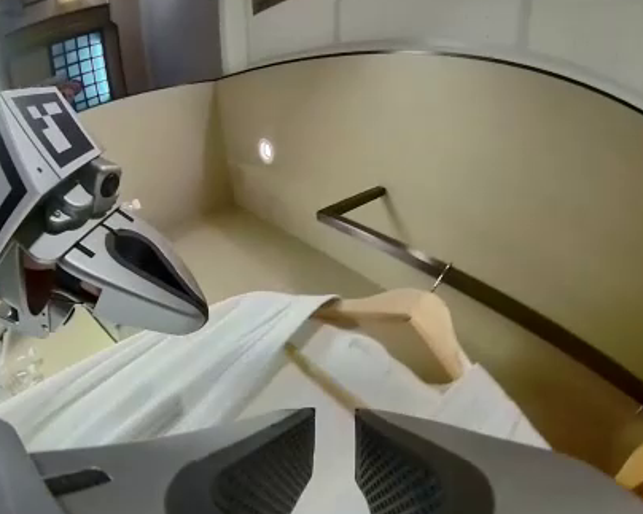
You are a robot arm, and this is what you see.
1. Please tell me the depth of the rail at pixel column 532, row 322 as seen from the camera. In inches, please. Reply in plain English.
Approximately 9.0 inches.
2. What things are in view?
A white garment on a wooden hanger, a metal rail, part of another hanger, robot grippers, a small light and a window are in view.
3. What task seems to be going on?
Hanging or handling a white garment
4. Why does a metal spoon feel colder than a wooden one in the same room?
Metal conducts heat away from your hand faster than wood does.
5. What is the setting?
Indoors, by a beige wall with a clothes rail
